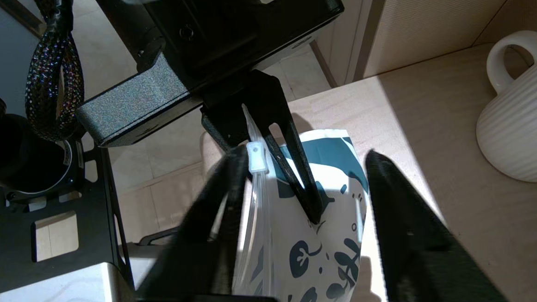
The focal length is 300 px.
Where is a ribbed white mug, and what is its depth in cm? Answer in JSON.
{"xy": [531, 123], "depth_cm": 21.9}
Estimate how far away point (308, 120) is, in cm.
31.2
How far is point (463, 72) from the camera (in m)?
0.313
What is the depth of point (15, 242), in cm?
39.2
